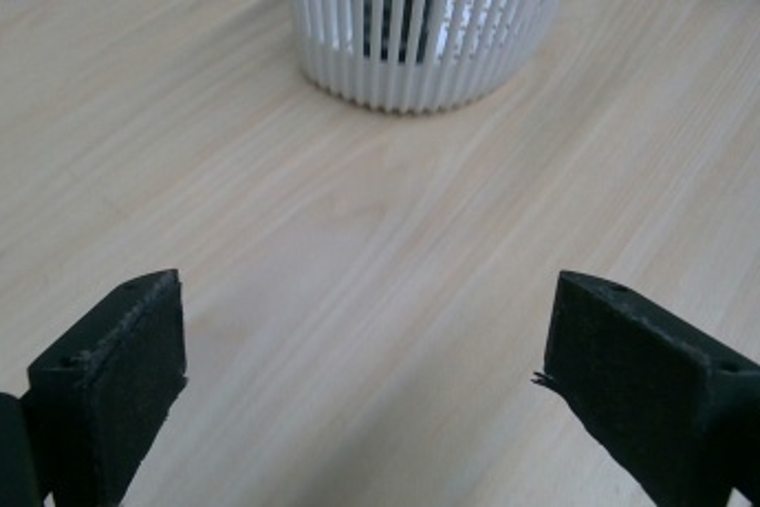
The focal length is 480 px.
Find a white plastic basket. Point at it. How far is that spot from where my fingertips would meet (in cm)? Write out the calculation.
Where the fingertips would meet: pixel (364, 296), depth ≈ 11.4 cm
White plastic basket: pixel (470, 38), depth ≈ 20.1 cm
Forward = object depth - fingertip depth = 20.1 - 11.4 = 8.7 cm
Right of the fingertips ≈ 5.2 cm
Down from the fingertips ≈ -10.3 cm
Distance = √(forward² + right² + down²) = √(8.7² + 5.2² + (-10.3)²) = 14.5 cm
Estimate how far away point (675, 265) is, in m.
0.191
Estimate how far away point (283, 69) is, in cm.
26.1
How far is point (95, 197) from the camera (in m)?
0.218
